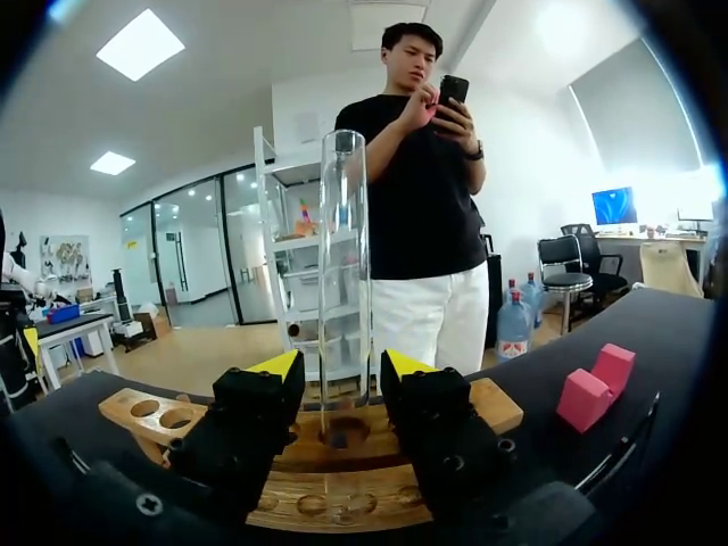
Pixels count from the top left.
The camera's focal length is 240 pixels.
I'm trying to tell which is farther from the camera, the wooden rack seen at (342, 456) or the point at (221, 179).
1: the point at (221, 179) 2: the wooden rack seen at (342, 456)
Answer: 1: the point at (221, 179)
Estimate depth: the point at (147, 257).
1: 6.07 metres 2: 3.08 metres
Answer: 2: 3.08 metres
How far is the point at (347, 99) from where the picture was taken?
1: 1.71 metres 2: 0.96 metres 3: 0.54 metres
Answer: 1: 1.71 metres
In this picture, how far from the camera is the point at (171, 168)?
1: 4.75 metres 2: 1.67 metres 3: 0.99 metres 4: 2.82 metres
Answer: 4: 2.82 metres
